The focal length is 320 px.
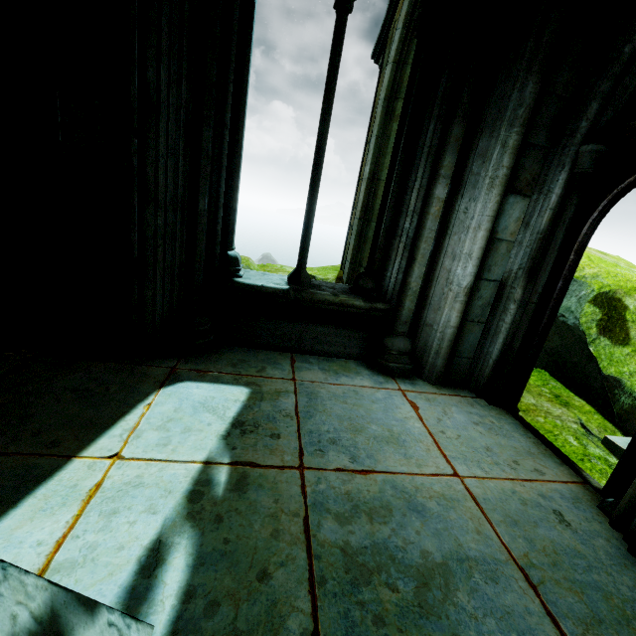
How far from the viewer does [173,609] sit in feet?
4.03

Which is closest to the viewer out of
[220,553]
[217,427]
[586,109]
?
[220,553]

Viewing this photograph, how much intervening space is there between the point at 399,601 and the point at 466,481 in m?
1.02

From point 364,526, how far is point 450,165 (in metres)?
3.05

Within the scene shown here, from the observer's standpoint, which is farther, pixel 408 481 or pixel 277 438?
pixel 277 438

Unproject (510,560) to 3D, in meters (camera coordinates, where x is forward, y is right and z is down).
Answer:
(1.67, 1.01, 1.28)

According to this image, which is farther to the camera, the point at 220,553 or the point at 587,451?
the point at 587,451

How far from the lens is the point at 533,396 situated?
3896 mm

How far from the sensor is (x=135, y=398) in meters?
2.36

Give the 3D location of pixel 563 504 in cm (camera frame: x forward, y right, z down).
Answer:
(212, 164, 124)

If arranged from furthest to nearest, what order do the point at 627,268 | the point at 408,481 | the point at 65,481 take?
1. the point at 627,268
2. the point at 408,481
3. the point at 65,481

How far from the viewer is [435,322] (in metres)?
3.35

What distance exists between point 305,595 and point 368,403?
5.41 ft

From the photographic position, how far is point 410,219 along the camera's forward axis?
3314mm

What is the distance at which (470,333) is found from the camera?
11.0 ft

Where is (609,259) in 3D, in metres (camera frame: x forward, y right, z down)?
(5.90, 5.41, -1.08)

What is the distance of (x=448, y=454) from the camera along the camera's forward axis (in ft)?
7.87

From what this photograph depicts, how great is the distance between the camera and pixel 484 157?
9.45 feet

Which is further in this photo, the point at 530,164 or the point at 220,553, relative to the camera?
the point at 530,164

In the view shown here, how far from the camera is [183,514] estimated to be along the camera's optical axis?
5.23 feet

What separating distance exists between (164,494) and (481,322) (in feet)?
10.2

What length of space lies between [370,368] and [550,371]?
3.34 m

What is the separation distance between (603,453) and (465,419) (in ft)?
4.87
